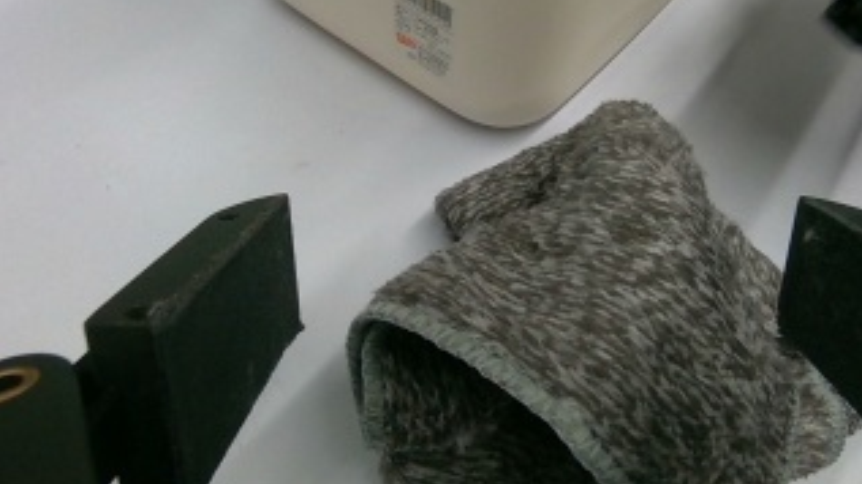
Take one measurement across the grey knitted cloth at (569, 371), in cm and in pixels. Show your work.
Actual size ~ 13.0 cm
Endpoints: (384, 470), (770, 264)
Size in pixels = sqrt((770 - 384)**2 + (470 - 264)**2) = 438 px
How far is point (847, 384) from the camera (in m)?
0.08
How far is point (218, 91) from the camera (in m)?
0.26
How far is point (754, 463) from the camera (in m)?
0.12
